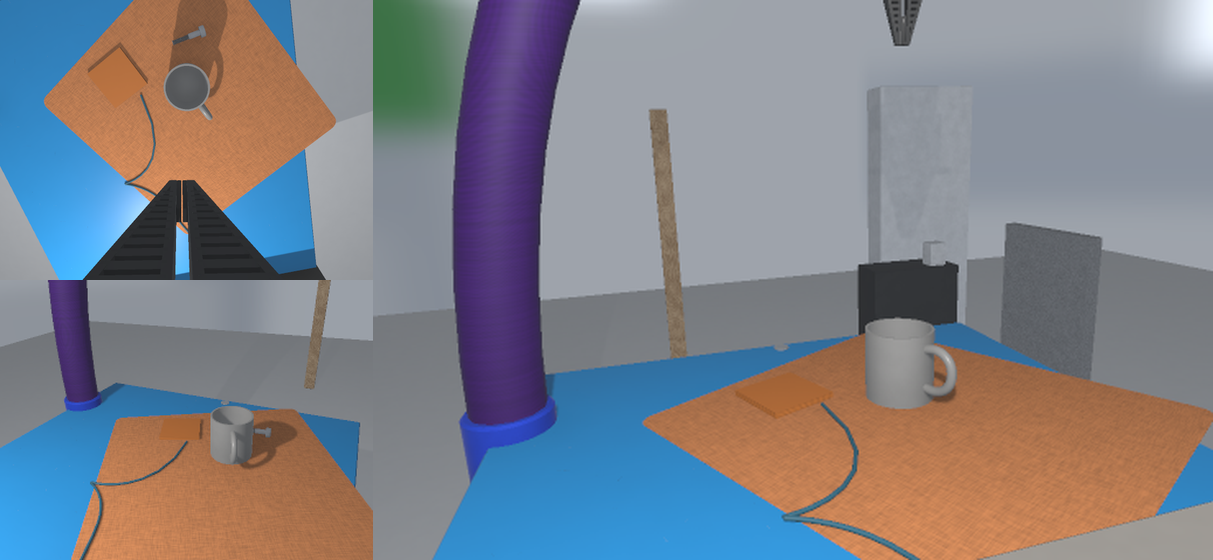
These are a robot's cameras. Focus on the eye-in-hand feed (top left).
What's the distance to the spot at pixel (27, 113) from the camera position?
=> The camera is 489 millimeters from the spot at pixel (27, 113).
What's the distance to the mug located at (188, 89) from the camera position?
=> The camera is 470 millimeters from the mug located at (188, 89).
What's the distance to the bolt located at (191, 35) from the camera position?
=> The camera is 432 millimeters from the bolt located at (191, 35).
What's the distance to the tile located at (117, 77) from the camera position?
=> The camera is 461 millimeters from the tile located at (117, 77).
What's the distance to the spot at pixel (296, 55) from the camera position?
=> The camera is 1279 millimeters from the spot at pixel (296, 55).
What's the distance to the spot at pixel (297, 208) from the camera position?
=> The camera is 558 millimeters from the spot at pixel (297, 208).
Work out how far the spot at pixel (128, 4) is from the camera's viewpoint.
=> Its depth is about 430 millimeters.
